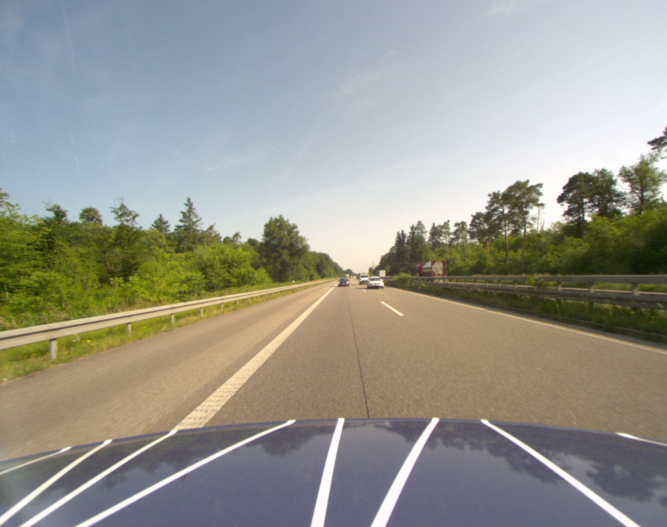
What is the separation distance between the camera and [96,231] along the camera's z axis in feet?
153

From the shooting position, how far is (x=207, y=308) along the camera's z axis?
1202 cm

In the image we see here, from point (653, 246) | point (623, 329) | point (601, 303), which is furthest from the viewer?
point (653, 246)

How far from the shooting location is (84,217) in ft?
170

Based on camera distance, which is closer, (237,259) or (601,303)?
(601,303)

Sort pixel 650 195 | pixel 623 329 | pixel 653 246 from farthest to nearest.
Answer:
1. pixel 650 195
2. pixel 653 246
3. pixel 623 329

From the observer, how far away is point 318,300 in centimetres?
1982

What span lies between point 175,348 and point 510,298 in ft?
43.4

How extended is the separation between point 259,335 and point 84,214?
6170 centimetres

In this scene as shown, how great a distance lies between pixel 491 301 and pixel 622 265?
3100 centimetres

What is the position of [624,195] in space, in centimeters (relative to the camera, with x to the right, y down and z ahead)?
(5181, -1201, 4878)

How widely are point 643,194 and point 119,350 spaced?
2873 inches

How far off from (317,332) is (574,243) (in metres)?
54.5

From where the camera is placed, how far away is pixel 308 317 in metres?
11.7

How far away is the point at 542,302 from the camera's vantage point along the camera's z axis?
10.5 meters

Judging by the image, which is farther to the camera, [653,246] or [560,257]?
[560,257]

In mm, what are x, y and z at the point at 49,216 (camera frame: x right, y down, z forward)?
(-37064, -5920, 37933)

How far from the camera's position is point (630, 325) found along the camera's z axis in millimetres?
6545

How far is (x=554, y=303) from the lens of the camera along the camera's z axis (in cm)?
1024

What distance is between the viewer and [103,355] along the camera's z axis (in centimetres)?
647

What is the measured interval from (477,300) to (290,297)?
48.5ft

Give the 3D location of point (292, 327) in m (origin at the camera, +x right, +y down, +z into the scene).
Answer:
(-1.42, 2.19, 9.47)

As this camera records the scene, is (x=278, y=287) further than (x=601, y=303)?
Yes
